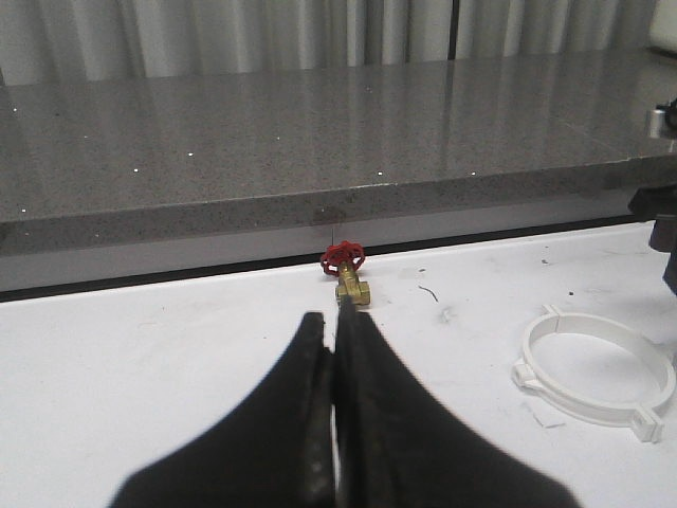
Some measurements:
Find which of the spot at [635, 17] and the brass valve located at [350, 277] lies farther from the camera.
The spot at [635, 17], by depth.

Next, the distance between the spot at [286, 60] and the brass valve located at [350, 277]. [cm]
Straight line: 76.9 centimetres.

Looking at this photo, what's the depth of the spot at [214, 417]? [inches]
That's 17.0 inches.

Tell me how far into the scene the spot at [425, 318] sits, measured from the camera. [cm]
The depth is 53.5 centimetres.

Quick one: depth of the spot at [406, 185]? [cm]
Roughly 60.2 centimetres from the viewpoint.

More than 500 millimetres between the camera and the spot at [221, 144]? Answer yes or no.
Yes

